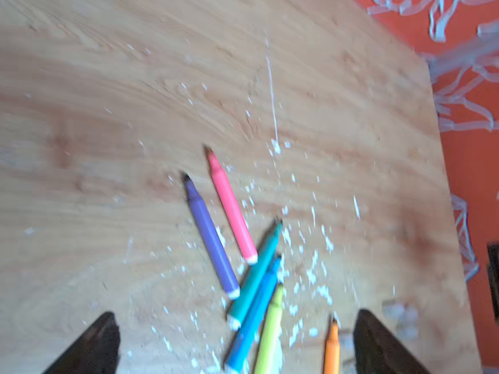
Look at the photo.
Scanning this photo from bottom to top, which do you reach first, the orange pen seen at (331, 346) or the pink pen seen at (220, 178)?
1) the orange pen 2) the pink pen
1

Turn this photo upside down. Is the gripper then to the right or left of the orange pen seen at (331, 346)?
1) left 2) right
2

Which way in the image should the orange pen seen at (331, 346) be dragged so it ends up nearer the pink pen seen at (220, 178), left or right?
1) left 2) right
1

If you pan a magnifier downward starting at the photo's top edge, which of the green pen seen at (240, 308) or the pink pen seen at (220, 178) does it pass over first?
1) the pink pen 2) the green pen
1

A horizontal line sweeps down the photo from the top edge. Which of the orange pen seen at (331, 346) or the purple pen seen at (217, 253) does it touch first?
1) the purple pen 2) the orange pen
1

